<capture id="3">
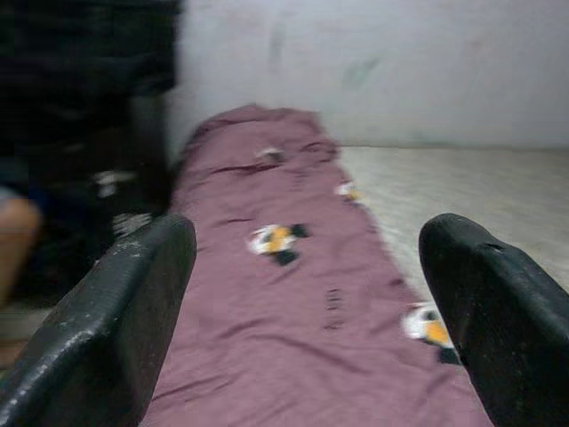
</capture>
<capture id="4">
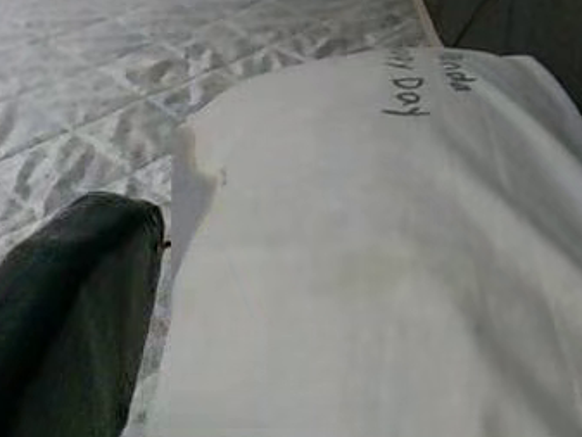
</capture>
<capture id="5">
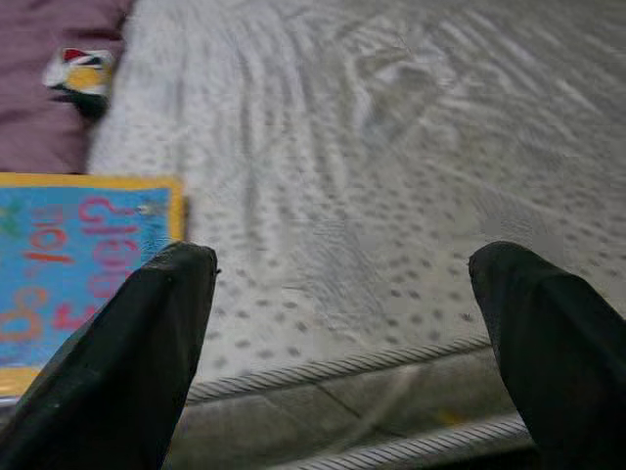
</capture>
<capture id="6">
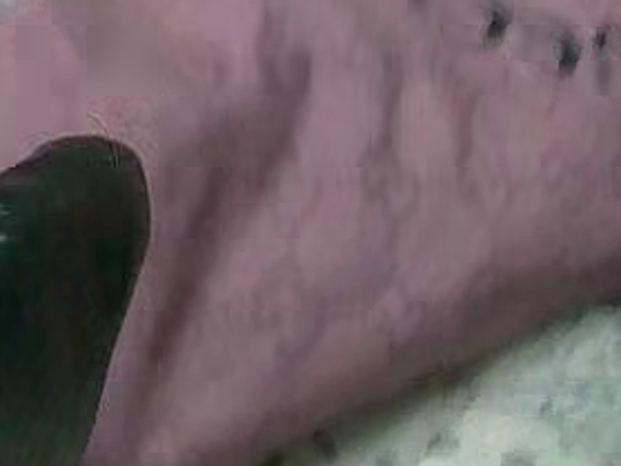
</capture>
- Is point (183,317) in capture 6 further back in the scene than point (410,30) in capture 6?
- no
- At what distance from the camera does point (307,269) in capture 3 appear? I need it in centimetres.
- 68.7 cm
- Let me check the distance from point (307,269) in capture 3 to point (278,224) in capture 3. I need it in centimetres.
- 16.8 cm
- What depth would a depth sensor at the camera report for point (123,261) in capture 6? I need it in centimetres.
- 9.9 cm
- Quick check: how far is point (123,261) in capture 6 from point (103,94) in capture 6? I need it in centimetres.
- 7.9 cm
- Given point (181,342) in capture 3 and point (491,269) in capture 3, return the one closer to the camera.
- point (491,269) in capture 3
